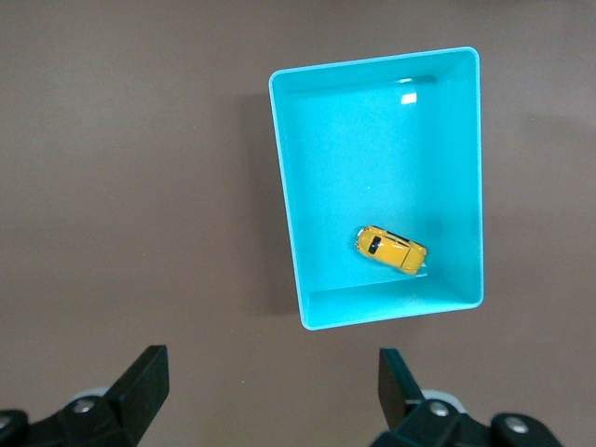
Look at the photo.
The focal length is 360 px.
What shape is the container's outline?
Rectangular with rounded corners
More than 9.6 in between the camera and the surface at (x=518, y=258)? Return a boolean.
true
What depth does the camera see the car located at (x=390, y=250) at (inches)? Number only.
20.5
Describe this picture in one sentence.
A small yellow toy car sits in a bright blue plastic bin on a brownish-grey surface, with two black gripper fingers at the bottom of the view.
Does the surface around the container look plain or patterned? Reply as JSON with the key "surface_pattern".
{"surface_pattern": "plain"}
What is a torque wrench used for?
It tightens bolts or nuts to a set amount of torque.
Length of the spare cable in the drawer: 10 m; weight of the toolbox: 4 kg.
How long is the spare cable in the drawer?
10 m
What is the true 3D distance from the surface at (x=327, y=432) to the bin located at (x=345, y=186) (inches)? Number only.
16.6
Can you tell how far the surface at (x=188, y=213) is from the camera (inches)? Number only.
20.9
